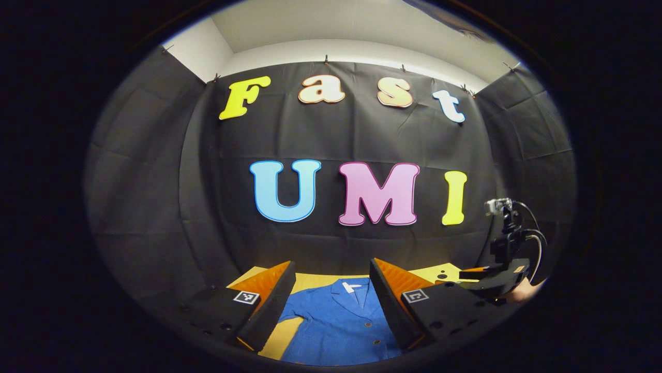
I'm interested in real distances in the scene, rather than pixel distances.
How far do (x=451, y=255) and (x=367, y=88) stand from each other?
1160 mm

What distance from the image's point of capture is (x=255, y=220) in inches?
28.83

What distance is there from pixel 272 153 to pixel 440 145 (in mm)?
823

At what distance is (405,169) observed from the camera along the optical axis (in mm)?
680

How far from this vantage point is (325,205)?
726mm

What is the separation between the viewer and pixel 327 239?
2.443 feet

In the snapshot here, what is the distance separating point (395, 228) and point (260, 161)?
2.352ft

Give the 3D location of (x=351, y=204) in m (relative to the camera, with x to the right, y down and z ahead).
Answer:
(0.094, 0.066, 0.705)

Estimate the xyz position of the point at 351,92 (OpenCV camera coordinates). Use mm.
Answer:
(110, -547, 671)

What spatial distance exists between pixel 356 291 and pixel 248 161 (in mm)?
826

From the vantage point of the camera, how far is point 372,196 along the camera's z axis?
0.696 meters

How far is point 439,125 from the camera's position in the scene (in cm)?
66.6

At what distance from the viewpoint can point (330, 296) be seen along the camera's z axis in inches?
21.12

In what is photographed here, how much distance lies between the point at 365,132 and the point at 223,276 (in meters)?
1.166

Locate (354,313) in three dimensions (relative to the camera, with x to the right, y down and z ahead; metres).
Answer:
(0.088, 0.489, 0.425)

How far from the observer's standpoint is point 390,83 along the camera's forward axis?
67.2 cm

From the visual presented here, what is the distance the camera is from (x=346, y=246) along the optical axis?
73.5 cm

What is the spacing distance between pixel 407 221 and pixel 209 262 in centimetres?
107.6
